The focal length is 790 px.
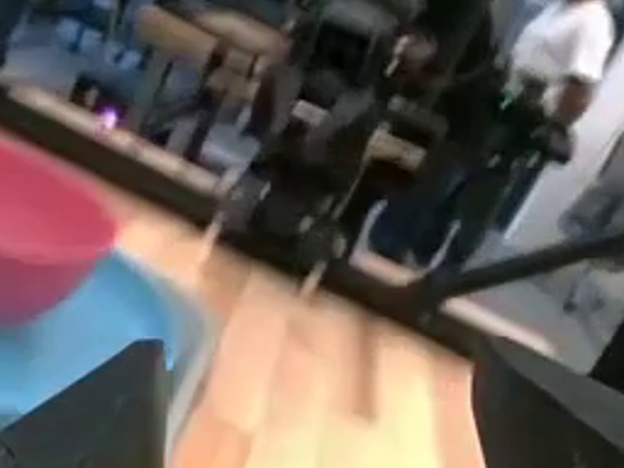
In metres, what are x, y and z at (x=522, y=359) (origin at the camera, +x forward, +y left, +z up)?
(0.097, -0.025, -0.015)

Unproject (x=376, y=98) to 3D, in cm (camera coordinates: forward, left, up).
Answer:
(60.3, -4.8, 10.2)

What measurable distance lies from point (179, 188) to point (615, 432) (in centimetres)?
75.4

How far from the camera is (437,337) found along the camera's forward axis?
79.3cm

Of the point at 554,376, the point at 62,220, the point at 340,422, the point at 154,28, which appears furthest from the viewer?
the point at 154,28

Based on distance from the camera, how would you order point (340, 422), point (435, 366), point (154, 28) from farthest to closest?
point (154, 28) → point (435, 366) → point (340, 422)

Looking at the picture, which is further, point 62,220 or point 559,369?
point 62,220

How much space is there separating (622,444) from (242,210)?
74.3 cm

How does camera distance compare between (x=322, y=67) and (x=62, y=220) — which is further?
(x=322, y=67)

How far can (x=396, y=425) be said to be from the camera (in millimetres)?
601

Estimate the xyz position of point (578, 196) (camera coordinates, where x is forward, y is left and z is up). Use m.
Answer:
(4.024, -1.318, 0.188)

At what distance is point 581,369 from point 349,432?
1.182 feet

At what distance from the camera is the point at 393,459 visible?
0.553 metres

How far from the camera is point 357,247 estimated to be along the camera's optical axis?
83.3 centimetres

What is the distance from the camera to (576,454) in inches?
3.18

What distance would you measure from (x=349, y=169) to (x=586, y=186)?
3676 mm

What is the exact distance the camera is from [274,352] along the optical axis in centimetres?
61.6

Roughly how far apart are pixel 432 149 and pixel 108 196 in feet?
1.059

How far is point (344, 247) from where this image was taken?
0.800 m

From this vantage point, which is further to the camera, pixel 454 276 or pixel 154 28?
pixel 154 28

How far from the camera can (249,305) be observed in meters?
0.671

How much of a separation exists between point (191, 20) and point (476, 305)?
1.532 meters

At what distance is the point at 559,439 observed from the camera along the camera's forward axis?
0.276 ft
